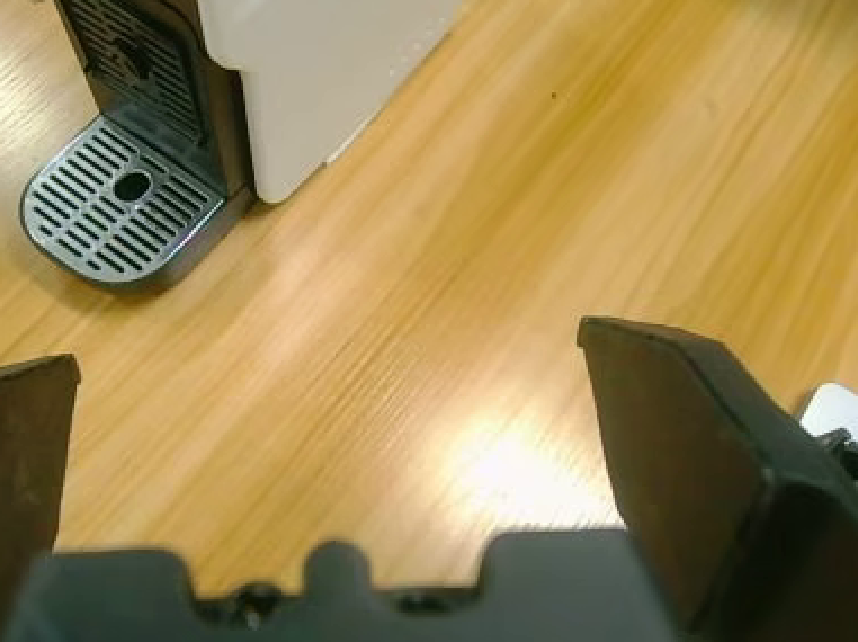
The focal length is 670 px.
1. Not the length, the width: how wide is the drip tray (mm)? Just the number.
86
